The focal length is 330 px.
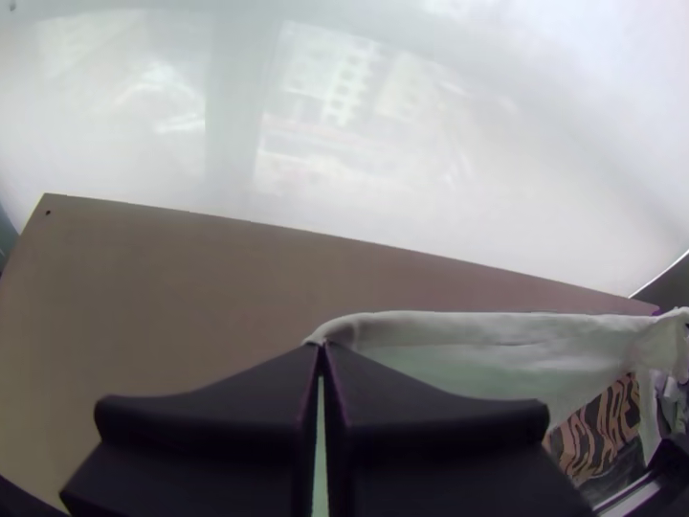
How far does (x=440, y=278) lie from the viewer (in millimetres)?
344

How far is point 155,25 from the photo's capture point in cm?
23.9

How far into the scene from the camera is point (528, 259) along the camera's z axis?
56.1 cm

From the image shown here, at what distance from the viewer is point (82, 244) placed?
236mm

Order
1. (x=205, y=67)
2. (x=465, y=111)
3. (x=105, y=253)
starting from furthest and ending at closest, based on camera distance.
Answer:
(x=465, y=111)
(x=205, y=67)
(x=105, y=253)

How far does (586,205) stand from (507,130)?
25.7 centimetres

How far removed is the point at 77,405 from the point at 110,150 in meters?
0.34

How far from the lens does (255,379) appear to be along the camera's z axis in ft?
0.21

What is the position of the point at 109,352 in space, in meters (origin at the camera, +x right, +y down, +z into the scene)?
(-0.180, 0.073, 0.200)

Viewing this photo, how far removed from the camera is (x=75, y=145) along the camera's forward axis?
0.34 meters

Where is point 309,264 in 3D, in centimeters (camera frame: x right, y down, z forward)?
(-3.2, 0.6, 30.3)

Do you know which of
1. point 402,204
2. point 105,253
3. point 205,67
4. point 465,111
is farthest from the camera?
point 402,204

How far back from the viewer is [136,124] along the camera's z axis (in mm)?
335

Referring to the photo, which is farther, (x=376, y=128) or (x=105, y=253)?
(x=376, y=128)

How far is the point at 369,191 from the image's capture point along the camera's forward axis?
0.46 meters

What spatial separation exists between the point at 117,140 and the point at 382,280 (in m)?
0.38

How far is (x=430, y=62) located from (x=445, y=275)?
24.1 cm

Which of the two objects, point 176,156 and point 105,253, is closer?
point 105,253

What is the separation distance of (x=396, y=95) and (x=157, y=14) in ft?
0.93

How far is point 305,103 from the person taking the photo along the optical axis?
35.1 cm

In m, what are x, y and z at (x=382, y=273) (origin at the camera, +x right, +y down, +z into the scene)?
(0.037, 0.014, 0.323)

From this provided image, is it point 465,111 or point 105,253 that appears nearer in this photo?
point 105,253

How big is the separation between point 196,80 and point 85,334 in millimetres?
287
